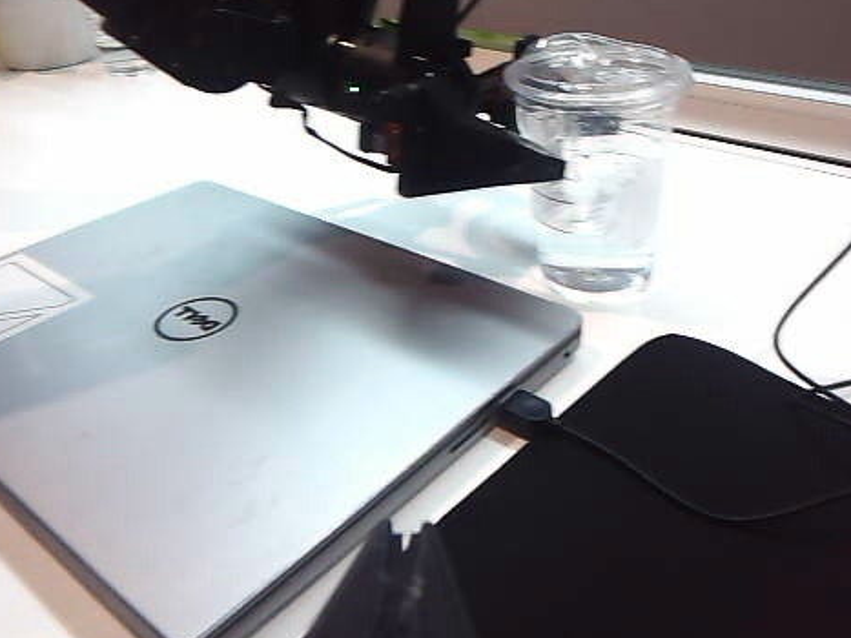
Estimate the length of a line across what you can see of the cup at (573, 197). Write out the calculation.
Actual span: about 13.5 cm
Edges: (555, 284), (606, 38)
Span in the image = sqrt((606 - 555)^2 + (284 - 38)^2) = 251 px
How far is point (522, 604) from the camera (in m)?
0.267
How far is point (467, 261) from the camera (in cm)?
49.6
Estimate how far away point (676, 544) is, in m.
0.286
